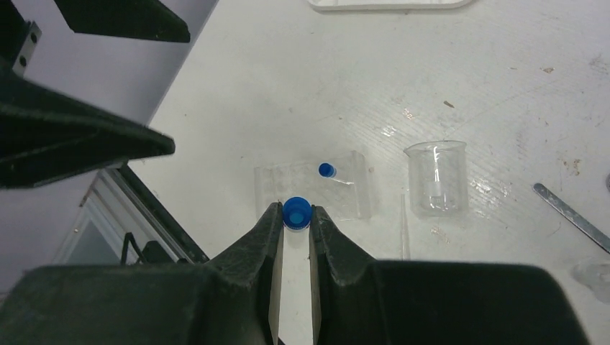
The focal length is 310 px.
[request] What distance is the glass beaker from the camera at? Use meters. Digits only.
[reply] 0.332
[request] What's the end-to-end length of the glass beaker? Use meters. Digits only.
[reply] 0.081
